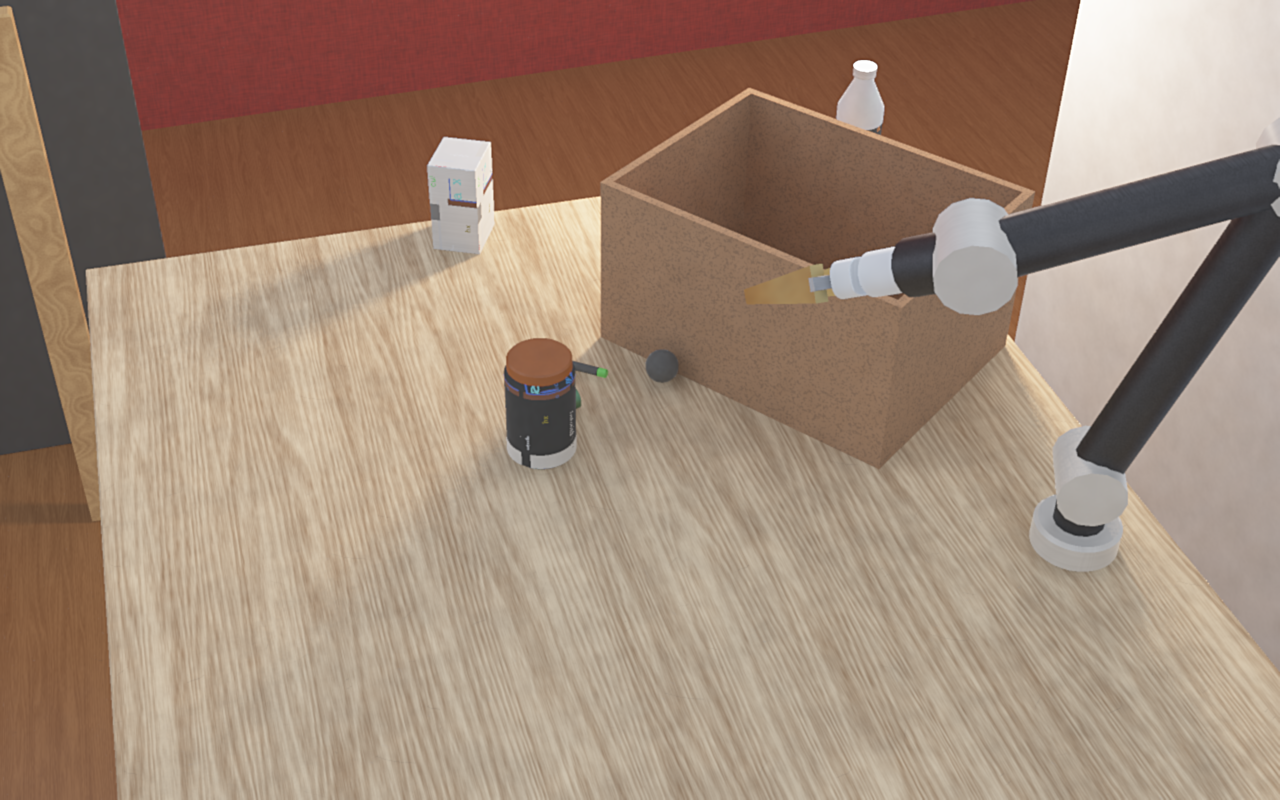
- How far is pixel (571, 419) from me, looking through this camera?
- Depth: 1.79 m.
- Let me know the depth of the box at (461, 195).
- The box at (461, 195) sits about 2.10 m away.
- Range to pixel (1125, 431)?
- Maybe 1.60 m.
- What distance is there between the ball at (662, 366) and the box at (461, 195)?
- I get 0.39 m.
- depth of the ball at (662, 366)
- Estimated at 1.91 m.
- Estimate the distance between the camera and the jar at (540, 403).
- It's roughly 1.75 m from the lens.
